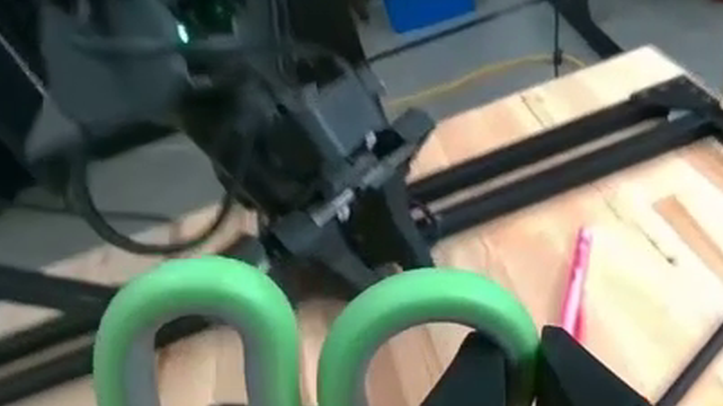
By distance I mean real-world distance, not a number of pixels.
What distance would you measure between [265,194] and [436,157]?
29.8cm

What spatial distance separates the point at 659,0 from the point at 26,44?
277.4 centimetres

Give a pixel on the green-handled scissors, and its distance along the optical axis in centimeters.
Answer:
(279, 369), 9.9 centimeters

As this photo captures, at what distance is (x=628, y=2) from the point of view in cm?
257.2

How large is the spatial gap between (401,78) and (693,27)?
124.7 centimetres

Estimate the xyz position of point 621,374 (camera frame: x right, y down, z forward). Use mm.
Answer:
(172, 113, 356)

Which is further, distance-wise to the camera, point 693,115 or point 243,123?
point 693,115

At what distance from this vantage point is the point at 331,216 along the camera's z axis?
338 millimetres

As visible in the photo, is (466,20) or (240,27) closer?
(240,27)

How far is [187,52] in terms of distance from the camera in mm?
286

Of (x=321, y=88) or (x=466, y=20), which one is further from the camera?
(x=466, y=20)

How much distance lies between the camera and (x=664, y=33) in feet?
7.483

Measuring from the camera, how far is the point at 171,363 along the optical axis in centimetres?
51.2

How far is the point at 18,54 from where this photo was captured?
8.924 feet

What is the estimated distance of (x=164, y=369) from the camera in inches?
20.15

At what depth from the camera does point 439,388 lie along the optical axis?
0.075 meters

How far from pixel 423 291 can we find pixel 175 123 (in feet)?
0.817

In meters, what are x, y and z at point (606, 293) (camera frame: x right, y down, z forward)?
(0.183, 0.067, 0.409)
